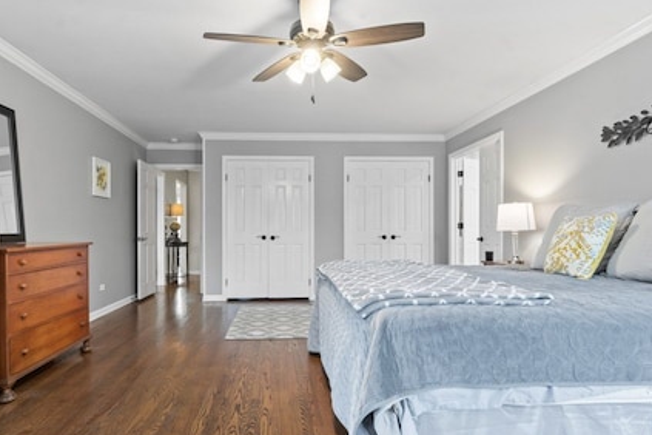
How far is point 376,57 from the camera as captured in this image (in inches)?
139

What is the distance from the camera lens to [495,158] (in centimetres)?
545

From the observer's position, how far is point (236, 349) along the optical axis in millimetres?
3354

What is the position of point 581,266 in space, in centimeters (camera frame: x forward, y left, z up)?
(248, -143, -28)

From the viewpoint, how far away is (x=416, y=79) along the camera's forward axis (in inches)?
159

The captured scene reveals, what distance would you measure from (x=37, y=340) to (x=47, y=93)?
2.31 m

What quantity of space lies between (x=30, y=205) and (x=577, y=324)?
3.82 meters

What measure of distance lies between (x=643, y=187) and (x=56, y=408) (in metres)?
3.90

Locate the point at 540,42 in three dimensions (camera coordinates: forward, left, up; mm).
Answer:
(3344, -1574, 1290)

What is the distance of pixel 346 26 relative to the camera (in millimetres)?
2917

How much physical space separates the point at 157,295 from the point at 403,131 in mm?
4382

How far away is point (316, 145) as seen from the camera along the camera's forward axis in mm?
6097

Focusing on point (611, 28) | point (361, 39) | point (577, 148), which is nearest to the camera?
point (361, 39)

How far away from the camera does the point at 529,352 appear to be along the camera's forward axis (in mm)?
1363

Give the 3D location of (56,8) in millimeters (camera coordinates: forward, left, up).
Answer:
(2588, 1692, 1299)

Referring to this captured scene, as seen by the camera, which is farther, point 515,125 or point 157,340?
point 515,125

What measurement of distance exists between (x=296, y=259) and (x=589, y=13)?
4.21 metres

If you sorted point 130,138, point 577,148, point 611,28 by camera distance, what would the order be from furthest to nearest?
point 130,138, point 577,148, point 611,28

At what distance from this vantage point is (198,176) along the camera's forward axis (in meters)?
9.53

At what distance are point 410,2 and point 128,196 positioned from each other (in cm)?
455

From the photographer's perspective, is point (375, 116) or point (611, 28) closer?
point (611, 28)

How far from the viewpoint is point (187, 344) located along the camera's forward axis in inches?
137

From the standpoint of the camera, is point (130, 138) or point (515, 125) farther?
point (130, 138)
